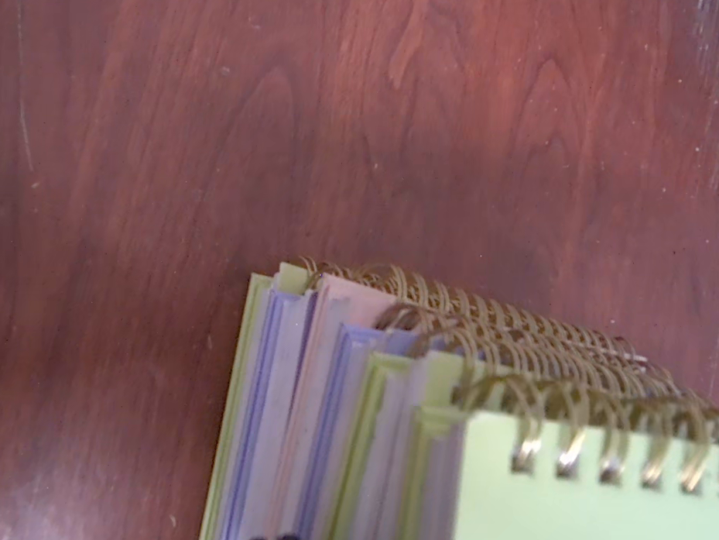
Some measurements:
| more distant of the spot at (594, 122) / the spot at (244, 95) | The spot at (594, 122). |
| camera depth of the spot at (608, 114) | 27.2cm. |
| the spot at (421, 70) depth value | 18.6cm. |
| depth diff the spot at (535, 98) - the spot at (276, 256) | 7.9cm. |
| Euclidean distance the spot at (276, 256) to the spot at (421, 70) | 8.4cm. |
| point-to-point distance the spot at (50, 326)–the spot at (608, 114) | 26.2cm. |
